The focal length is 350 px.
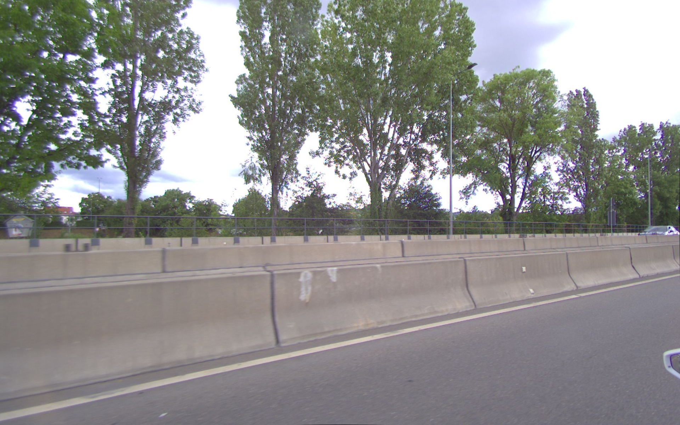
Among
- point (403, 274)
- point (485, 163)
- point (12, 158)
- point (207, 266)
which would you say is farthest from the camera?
point (485, 163)

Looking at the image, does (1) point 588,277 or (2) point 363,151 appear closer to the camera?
(1) point 588,277

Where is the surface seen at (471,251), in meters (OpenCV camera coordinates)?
(2.43, 0.67, 6.58)

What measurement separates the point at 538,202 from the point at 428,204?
18.2m

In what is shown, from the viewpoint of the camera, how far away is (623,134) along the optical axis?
68706 mm

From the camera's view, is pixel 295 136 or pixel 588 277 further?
pixel 295 136

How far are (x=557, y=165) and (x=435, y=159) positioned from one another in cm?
3063

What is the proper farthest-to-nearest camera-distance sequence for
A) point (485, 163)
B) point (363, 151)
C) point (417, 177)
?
point (485, 163) → point (417, 177) → point (363, 151)

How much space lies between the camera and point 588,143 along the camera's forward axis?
151ft

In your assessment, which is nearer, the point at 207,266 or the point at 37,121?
the point at 207,266

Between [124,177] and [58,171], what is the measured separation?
2.55 m

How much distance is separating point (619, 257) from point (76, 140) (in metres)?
23.3

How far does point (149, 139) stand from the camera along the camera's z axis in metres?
17.0

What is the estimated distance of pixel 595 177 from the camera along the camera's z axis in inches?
1896

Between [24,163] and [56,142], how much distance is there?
149 cm

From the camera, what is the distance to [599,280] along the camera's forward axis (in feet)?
27.5

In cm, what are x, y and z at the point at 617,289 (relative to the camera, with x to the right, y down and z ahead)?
(585, 152, 741)

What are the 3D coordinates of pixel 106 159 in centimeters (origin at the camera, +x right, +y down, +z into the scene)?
(-1327, -300, 1961)

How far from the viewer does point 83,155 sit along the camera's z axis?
18.3 meters

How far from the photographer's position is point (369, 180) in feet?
84.6

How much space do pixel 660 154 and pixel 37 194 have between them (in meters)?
84.8

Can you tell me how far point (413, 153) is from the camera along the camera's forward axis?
1115 inches

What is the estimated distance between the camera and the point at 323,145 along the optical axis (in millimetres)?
25792
